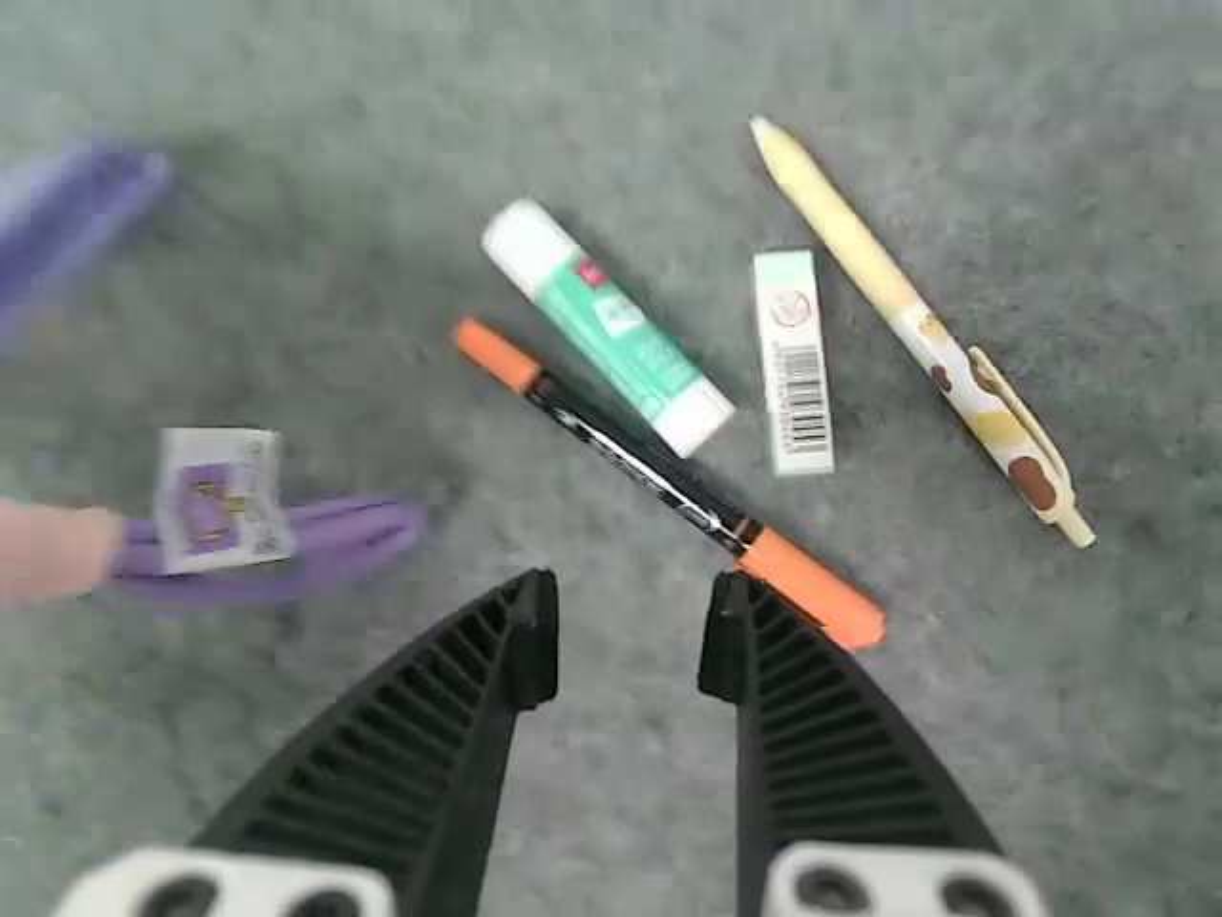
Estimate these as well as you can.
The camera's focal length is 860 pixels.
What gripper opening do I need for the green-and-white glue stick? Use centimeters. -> 1.9
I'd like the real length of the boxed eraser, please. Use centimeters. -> 6.0
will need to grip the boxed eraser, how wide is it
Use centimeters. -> 1.6
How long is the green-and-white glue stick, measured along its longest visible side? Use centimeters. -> 8.2
